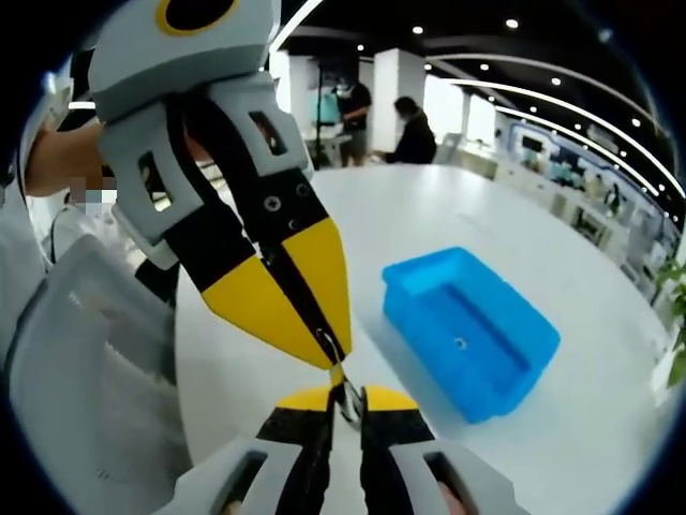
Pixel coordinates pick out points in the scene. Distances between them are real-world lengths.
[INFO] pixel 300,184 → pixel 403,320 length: 17.1 cm.
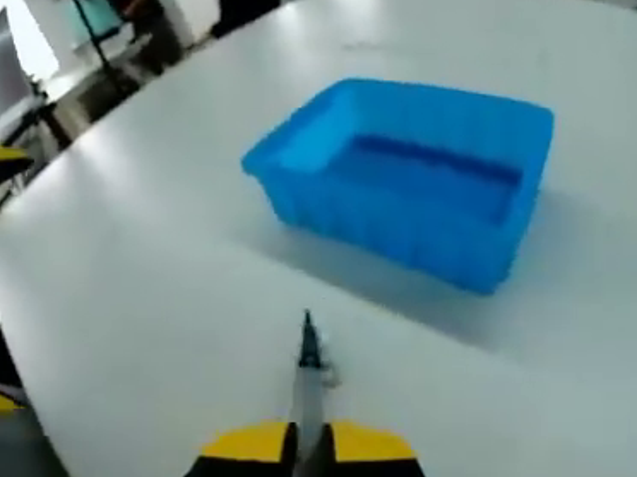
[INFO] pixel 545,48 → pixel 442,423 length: 48.7 cm.
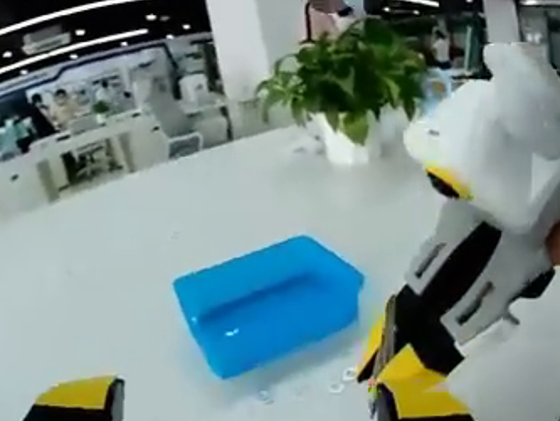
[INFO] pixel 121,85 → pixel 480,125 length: 480.4 cm.
